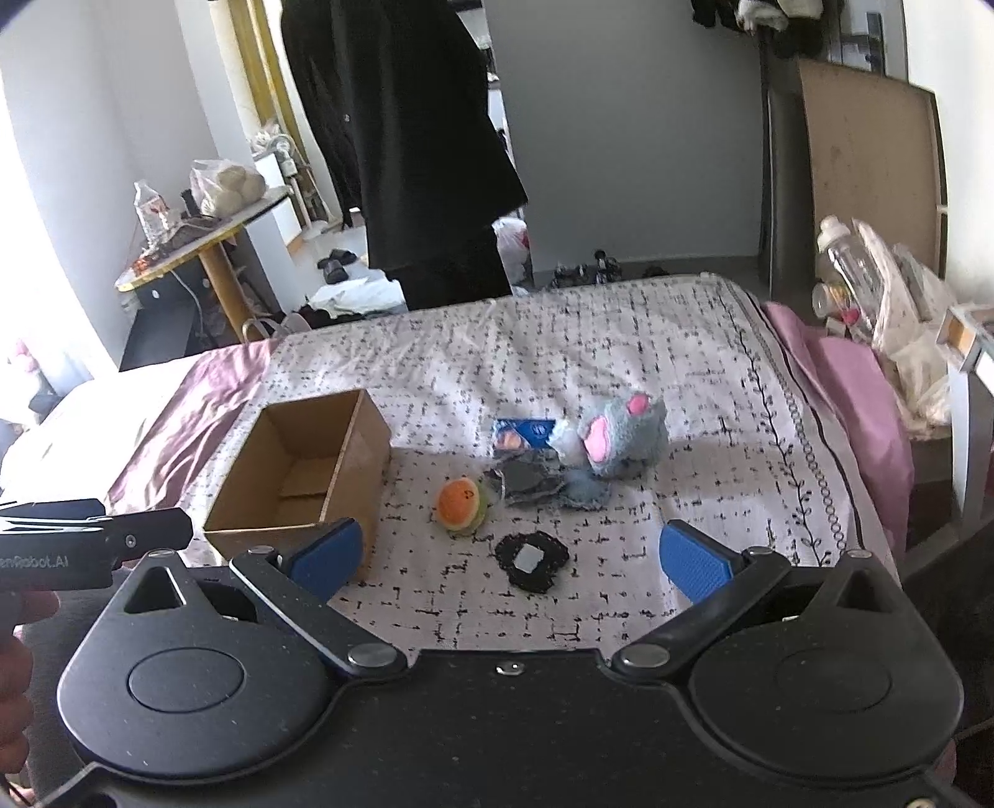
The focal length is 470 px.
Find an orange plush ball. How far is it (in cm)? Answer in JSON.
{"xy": [460, 502], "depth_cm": 44.7}
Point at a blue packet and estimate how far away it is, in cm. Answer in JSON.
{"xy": [522, 434], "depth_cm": 52.3}
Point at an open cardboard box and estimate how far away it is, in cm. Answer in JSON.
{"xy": [297, 473], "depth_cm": 55.0}
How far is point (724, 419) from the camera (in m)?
0.493
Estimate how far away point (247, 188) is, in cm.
98.9
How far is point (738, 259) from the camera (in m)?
1.612
